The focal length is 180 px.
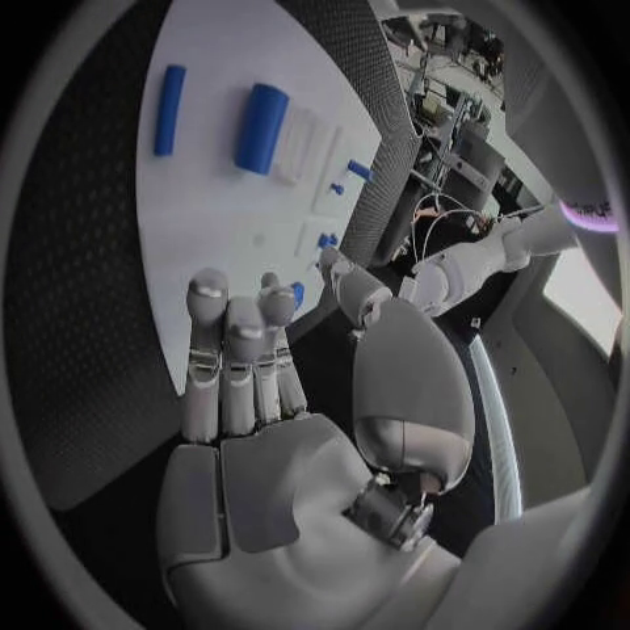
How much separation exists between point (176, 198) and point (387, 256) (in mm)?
1528

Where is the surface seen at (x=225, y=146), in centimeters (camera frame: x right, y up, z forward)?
(-7.3, 11.5, 11.4)

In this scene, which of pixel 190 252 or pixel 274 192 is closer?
pixel 190 252

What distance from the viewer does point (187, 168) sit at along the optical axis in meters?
0.100

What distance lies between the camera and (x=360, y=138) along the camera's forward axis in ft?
0.765

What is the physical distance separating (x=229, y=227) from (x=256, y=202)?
0.038 metres

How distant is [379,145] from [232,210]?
336 mm

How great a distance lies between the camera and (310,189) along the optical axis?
0.226m

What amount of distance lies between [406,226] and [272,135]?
1.492 m

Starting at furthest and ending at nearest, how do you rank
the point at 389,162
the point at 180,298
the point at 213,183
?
the point at 389,162
the point at 180,298
the point at 213,183

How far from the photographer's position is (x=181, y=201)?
4.41 inches

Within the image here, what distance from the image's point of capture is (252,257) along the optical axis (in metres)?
0.216

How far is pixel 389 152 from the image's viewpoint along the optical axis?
33.9cm

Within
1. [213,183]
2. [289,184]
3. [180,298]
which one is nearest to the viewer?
[213,183]

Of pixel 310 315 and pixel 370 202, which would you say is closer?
pixel 370 202

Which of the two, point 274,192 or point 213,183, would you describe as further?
point 274,192

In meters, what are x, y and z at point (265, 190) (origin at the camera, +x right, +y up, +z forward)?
(-0.050, 0.110, 0.175)

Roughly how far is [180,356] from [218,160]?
0.196 meters

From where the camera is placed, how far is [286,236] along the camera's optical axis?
24.6 cm

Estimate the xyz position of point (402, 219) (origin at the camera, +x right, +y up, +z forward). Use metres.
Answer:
(0.729, 0.600, 1.212)

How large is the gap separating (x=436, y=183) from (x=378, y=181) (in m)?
0.967

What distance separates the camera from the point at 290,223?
237 millimetres

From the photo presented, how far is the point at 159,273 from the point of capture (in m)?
0.125
